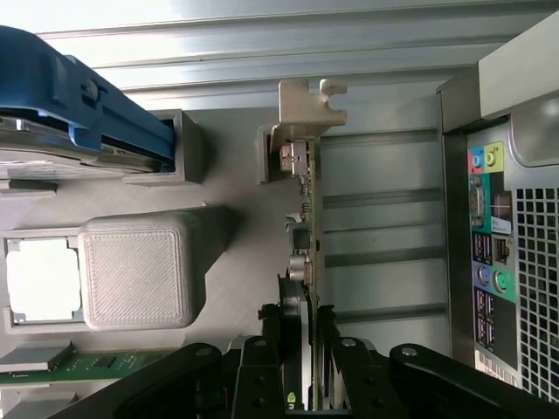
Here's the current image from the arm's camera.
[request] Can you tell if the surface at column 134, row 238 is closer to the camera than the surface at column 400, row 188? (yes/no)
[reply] Yes.
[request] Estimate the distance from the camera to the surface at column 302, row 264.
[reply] 153 millimeters.
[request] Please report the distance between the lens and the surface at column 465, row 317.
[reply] 218 millimeters.
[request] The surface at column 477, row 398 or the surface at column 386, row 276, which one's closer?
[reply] The surface at column 477, row 398.
